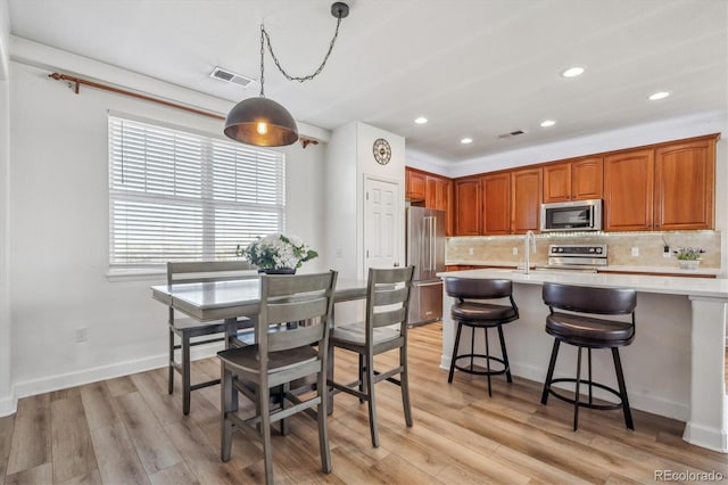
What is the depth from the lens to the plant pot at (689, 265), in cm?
403.9
